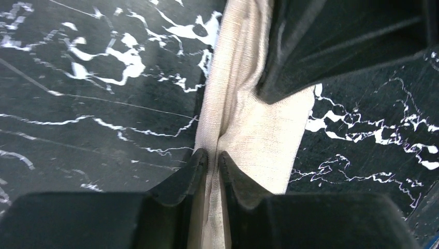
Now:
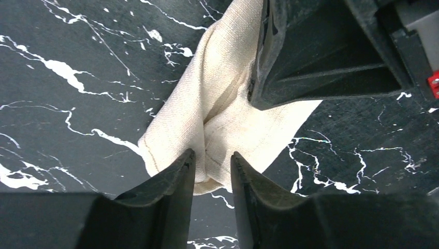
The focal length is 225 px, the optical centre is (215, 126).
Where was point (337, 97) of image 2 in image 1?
moved
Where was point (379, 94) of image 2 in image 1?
moved
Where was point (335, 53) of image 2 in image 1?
moved
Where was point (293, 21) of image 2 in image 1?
moved
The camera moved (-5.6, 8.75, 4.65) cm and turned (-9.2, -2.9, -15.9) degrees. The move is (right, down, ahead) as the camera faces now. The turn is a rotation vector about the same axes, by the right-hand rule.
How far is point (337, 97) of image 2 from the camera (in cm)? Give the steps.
Match in image 1: it moved, so can't triangulate
Estimated depth ~ 11.3 cm
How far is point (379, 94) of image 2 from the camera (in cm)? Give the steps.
Match in image 1: it moved, so can't triangulate
Estimated depth ~ 9.7 cm
